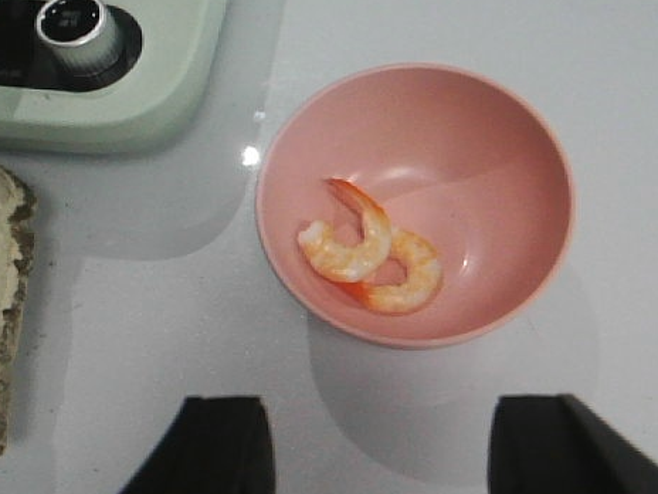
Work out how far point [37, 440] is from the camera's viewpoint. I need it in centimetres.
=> 32.9 cm
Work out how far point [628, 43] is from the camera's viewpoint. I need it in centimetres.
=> 39.0 cm
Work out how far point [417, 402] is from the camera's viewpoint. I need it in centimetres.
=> 32.0 cm
